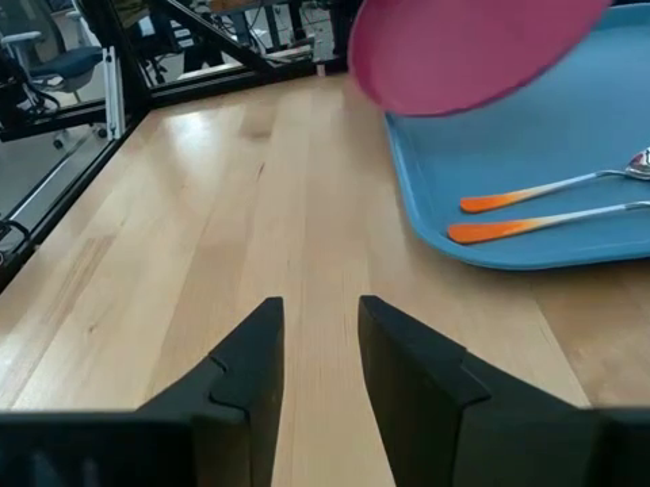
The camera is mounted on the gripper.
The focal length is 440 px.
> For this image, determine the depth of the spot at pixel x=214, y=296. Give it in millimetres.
318
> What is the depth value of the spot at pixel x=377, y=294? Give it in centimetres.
29.3
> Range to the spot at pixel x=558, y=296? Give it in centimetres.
26.6
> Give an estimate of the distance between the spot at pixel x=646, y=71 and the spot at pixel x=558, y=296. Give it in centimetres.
34.4
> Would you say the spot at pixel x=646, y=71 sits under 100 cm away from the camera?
yes
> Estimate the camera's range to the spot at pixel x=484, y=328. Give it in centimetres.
25.8
